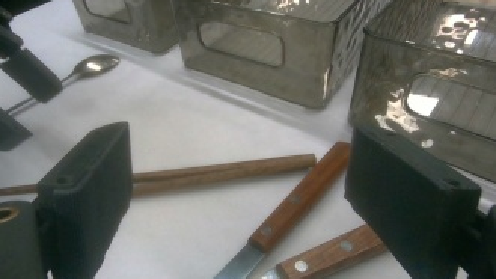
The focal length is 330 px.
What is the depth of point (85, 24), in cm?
42.4
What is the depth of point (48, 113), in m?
0.308
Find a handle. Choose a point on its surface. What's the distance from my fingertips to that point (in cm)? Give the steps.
Where the fingertips would meet: at (235, 138), depth ≈ 11.2 cm
Handle: at (317, 183), depth ≈ 20.0 cm
Forward = object depth - fingertip depth = 20.0 - 11.2 = 8.8 cm
Right of the fingertips ≈ 5.7 cm
Down from the fingertips ≈ 3.3 cm
Straight-line distance = √(forward² + right² + down²) = √(8.8² + 5.7² + 3.3²) = 11.0 cm
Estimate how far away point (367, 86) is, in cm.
21.5
